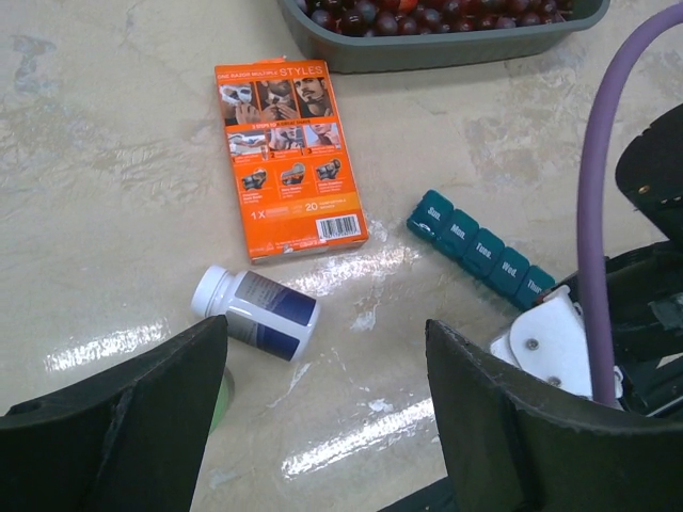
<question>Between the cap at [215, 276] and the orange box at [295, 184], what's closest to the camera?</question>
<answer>The cap, I think.</answer>
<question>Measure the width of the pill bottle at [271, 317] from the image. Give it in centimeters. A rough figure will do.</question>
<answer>Looks like 5 cm.</answer>
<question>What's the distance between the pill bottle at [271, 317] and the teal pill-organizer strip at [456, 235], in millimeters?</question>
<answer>The distance is about 177 mm.</answer>
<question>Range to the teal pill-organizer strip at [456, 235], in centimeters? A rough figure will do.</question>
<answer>The depth is 37 cm.</answer>
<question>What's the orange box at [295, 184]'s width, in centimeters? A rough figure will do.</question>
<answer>About 10 cm.</answer>
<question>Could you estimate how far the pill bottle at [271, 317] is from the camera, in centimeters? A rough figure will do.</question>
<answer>It's 29 cm away.</answer>
